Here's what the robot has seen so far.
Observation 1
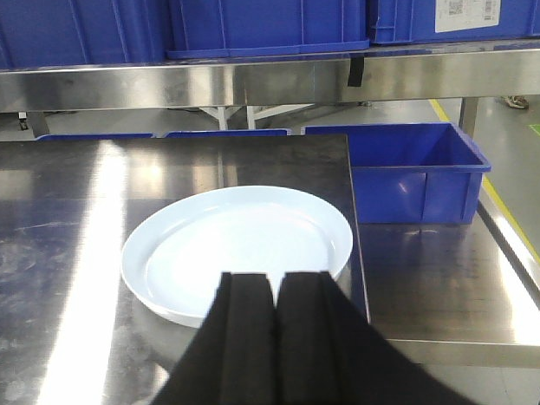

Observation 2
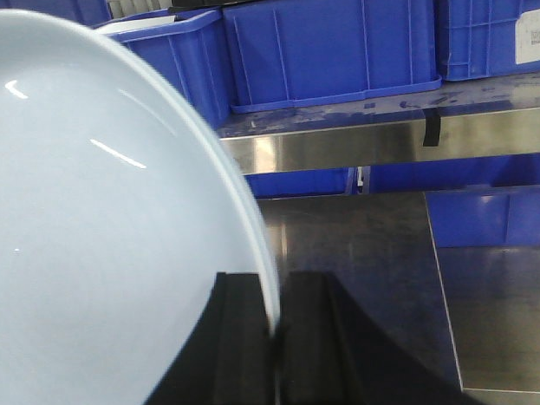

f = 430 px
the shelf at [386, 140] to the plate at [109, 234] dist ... 46.9cm
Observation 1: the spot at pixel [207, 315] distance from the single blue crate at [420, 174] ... 103.8cm
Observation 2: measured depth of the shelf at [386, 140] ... 55.7cm
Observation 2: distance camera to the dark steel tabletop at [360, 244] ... 50.4cm
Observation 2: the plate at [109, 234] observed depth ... 14.7cm
